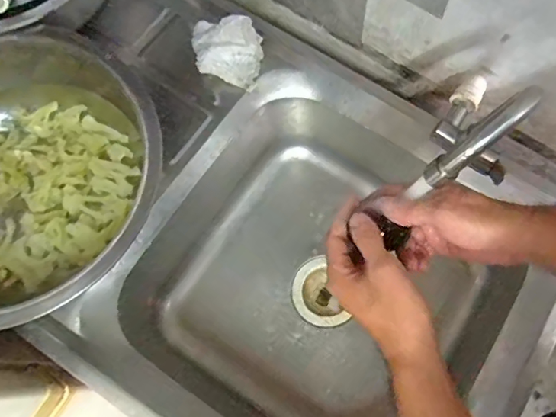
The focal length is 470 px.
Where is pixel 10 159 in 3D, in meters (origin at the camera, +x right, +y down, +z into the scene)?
(-0.320, -0.058, 0.601)

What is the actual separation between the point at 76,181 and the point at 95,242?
7.8 cm

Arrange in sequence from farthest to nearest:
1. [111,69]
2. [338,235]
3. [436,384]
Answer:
[111,69] → [338,235] → [436,384]

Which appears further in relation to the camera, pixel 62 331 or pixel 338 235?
pixel 62 331

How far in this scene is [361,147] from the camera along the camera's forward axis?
69.7 cm

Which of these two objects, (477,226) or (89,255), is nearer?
(477,226)

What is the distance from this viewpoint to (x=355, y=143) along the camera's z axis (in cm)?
69.8

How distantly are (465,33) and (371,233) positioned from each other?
0.270 m

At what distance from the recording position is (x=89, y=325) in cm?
56.4

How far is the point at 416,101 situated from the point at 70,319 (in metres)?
0.533

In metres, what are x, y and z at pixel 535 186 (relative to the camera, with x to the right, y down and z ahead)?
(0.327, -0.028, 0.570)

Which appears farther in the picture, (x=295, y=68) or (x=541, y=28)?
(x=295, y=68)

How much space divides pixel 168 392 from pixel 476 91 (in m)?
0.486

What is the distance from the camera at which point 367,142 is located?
2.210ft

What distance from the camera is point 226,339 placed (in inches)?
27.89

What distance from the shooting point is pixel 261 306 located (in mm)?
730

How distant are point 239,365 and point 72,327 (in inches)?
9.38

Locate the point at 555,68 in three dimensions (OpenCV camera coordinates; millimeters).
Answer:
(289, -146, 467)

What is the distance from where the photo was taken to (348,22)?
2.035ft

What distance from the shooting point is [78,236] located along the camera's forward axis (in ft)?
1.873

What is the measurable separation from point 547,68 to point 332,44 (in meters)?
0.306

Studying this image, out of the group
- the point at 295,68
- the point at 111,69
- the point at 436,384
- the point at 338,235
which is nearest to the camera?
the point at 436,384

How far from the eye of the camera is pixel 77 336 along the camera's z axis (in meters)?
0.569
